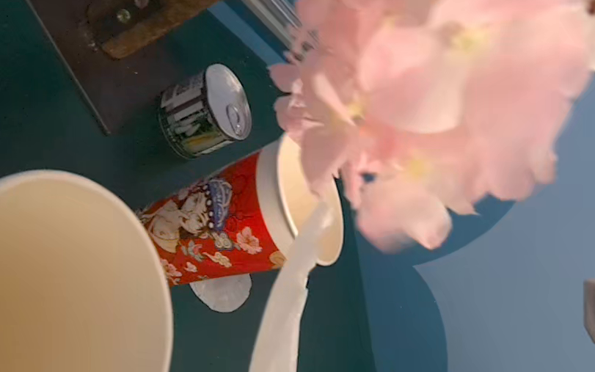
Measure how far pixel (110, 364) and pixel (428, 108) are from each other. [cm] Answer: ~13.3 centimeters
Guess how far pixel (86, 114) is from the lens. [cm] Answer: I'd say 37.8 centimeters.
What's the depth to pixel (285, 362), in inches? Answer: Its depth is about 4.5 inches.
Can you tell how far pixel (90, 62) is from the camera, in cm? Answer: The depth is 39.0 centimeters.
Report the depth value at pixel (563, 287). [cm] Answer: Estimated at 72.5 centimeters.
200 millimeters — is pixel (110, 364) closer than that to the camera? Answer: yep
